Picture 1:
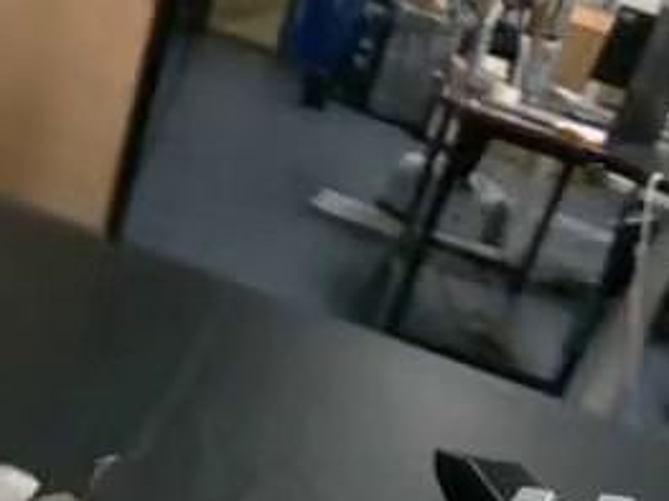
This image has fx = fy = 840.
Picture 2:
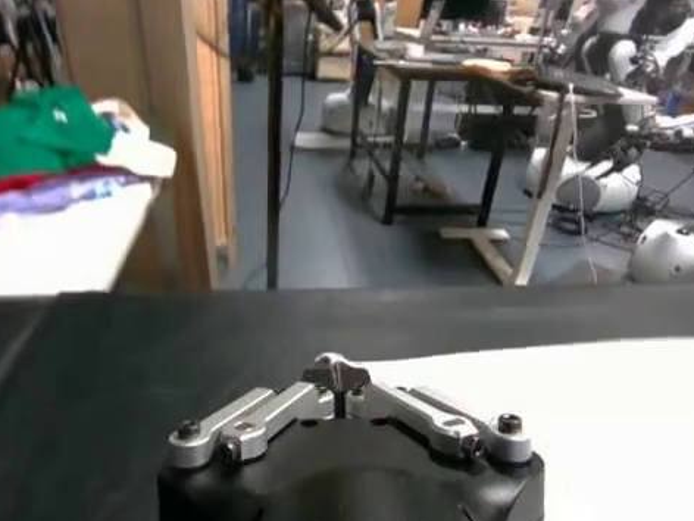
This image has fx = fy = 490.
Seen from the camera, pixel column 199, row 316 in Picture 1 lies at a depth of 0.47 m.
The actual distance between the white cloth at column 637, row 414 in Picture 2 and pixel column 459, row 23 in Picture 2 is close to 3.72 m.
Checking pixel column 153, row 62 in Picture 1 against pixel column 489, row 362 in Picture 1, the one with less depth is pixel column 153, row 62 in Picture 1.
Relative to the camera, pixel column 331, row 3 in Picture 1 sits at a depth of 6.67 m.
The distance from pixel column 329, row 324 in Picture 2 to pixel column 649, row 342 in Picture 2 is 0.28 m.
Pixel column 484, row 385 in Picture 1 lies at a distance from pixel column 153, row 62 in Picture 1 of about 1.01 m.
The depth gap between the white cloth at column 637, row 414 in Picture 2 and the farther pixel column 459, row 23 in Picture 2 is 3.18 m.
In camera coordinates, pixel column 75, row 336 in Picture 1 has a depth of 0.40 m.
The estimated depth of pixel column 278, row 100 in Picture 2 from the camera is 1.19 m.
